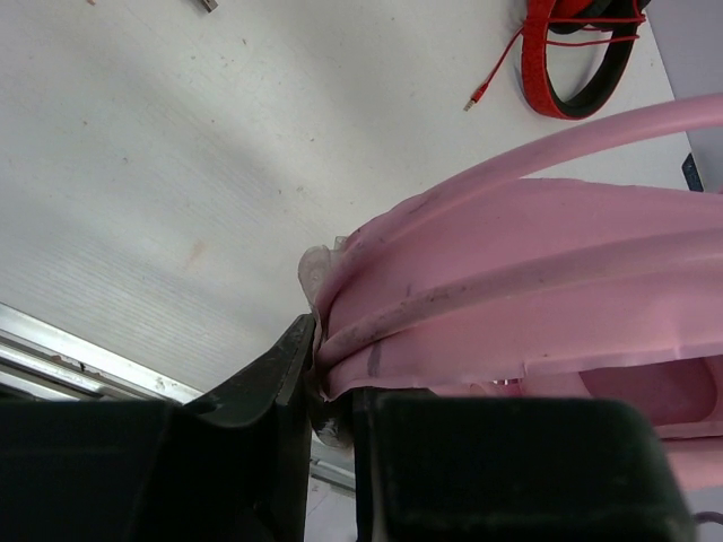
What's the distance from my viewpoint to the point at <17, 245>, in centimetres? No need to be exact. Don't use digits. thirty-one centimetres
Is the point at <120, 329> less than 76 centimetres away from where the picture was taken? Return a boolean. true
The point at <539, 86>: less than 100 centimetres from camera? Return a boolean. true
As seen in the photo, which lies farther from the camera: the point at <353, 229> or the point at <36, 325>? the point at <353, 229>
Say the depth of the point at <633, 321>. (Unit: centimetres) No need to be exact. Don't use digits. eight centimetres
